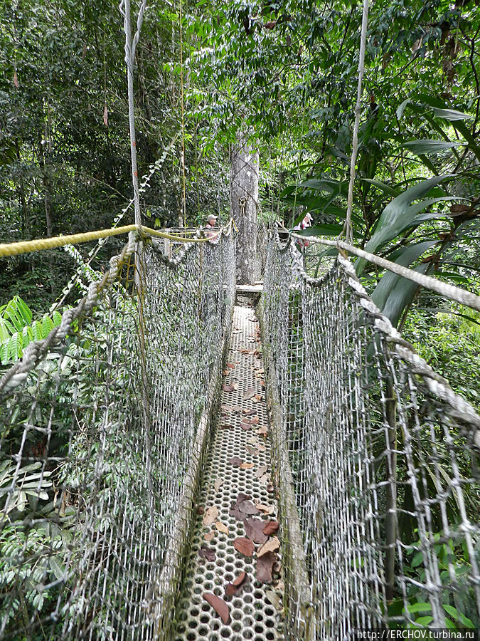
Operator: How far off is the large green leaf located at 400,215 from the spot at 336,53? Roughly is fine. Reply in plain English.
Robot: The distance is about 246 centimetres.
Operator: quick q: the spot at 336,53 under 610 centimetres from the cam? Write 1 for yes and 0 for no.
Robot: 1
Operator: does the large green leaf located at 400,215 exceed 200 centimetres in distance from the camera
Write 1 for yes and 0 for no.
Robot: 1
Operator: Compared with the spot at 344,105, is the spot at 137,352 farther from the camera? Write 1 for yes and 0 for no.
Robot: 0
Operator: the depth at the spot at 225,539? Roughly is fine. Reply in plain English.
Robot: It's 356 centimetres away.
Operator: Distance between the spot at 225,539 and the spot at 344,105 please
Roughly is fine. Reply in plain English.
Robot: About 438 centimetres.
